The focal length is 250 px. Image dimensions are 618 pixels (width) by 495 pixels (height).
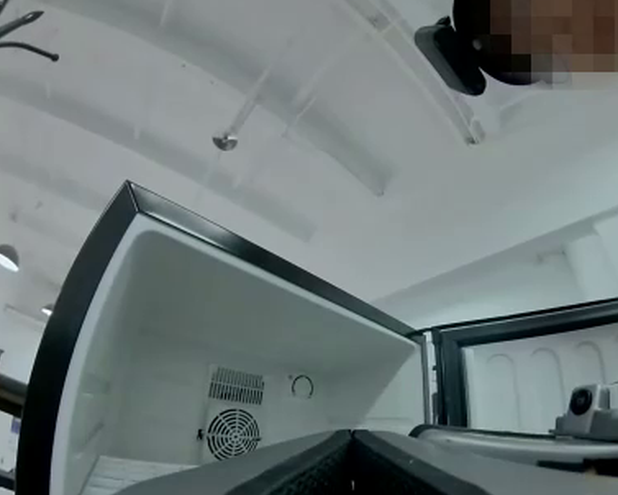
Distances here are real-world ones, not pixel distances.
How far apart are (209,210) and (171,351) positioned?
3.122 metres

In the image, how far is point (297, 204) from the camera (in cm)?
319.3

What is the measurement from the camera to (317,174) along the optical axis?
2.879 metres

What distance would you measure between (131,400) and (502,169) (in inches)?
112.88

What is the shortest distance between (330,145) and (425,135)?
0.967m

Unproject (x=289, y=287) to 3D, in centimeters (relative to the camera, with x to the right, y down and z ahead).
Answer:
(-2.0, 3.9, 24.4)

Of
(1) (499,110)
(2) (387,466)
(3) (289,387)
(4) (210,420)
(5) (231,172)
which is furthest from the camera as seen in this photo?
(5) (231,172)

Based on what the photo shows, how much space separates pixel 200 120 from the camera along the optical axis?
8.079 ft

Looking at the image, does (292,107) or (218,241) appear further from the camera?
(292,107)

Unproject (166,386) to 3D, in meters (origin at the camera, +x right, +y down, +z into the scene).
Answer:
(-0.212, 0.182, 0.298)

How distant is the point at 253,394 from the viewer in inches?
14.19

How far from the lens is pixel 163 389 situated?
29.4 cm

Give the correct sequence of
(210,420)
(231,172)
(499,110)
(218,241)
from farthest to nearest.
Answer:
(231,172), (499,110), (210,420), (218,241)

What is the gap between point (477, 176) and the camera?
7.131 ft

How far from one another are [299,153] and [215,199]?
3.892 ft

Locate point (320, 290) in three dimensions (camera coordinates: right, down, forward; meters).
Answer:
(0.012, 0.047, 0.266)

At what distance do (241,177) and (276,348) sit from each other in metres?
2.861

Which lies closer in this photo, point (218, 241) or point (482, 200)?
point (218, 241)

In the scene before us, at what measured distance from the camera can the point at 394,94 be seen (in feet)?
7.036

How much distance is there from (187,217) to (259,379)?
11.75 inches

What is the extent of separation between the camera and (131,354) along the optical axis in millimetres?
294

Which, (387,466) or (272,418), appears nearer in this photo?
(387,466)

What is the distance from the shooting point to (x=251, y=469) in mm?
58
